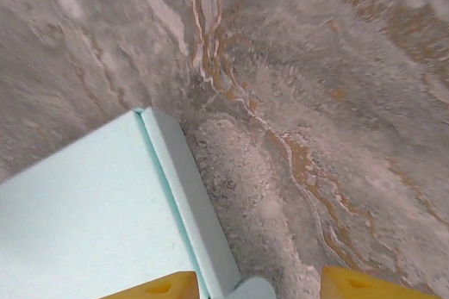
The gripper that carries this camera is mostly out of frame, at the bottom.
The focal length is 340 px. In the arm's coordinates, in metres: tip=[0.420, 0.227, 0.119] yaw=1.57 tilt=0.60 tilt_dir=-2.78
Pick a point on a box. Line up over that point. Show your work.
Box: pixel (75, 227)
Where the gripper would land: (301, 240)
Offset right in the image ~ -0.111 m
Offset up in the image ~ 0.011 m
Image right, in the arm's axes = (cos(yaw), sin(yaw)) = (cos(1.57), sin(1.57)) = (0.001, 1.000)
Image up, in the arm's axes = (-sin(yaw), cos(yaw)) = (-1.000, 0.001)
Move = offset right * image right + offset up * image up = -0.111 * (0.001, 1.000) + 0.011 * (-1.000, 0.001) = (-0.011, -0.111) m
New position = tip + move = (0.420, 0.227) + (-0.011, -0.111) = (0.409, 0.116) m
Distance to move = sqrt((-0.011)**2 + (-0.111)**2) = 0.112 m
Lined up already (within 0.02 m)? 0.112 >= 0.02, so no
